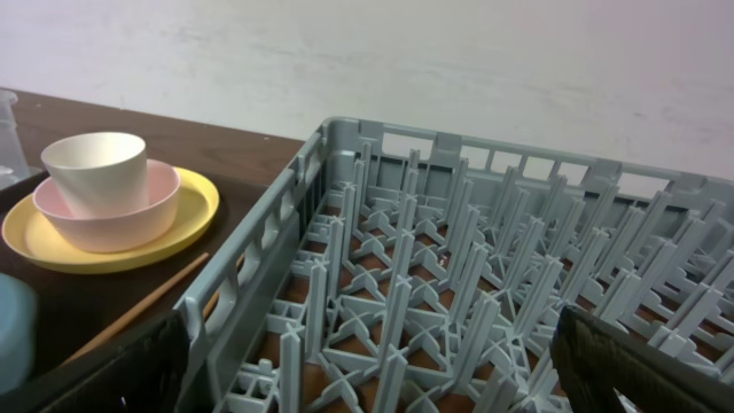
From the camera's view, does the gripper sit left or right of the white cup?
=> Right.
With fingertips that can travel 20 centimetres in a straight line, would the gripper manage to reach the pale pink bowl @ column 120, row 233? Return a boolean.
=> False
